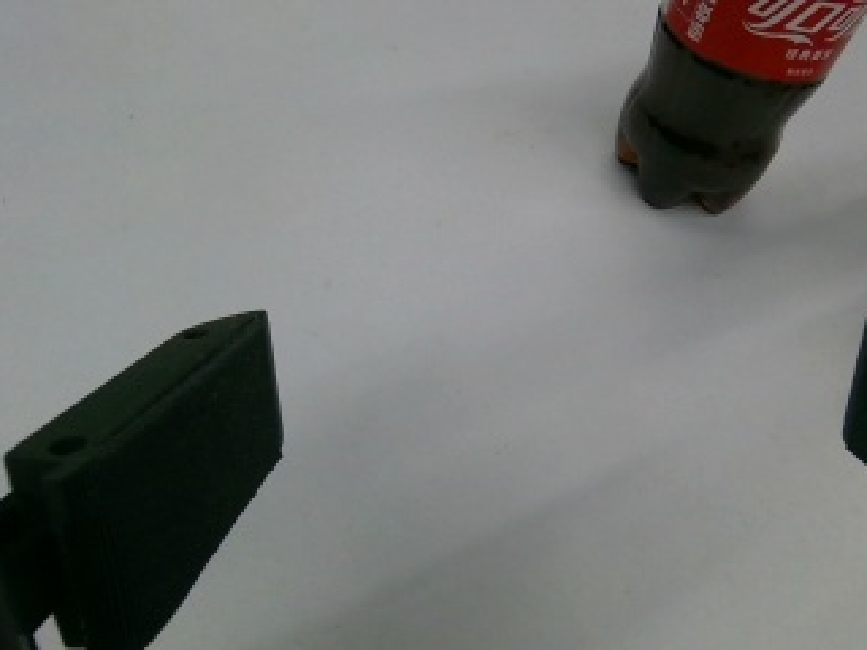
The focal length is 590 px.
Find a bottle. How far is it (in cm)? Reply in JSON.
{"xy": [743, 52], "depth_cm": 17.9}
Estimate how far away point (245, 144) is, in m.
0.221
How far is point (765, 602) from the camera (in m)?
0.160
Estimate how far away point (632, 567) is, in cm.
15.9
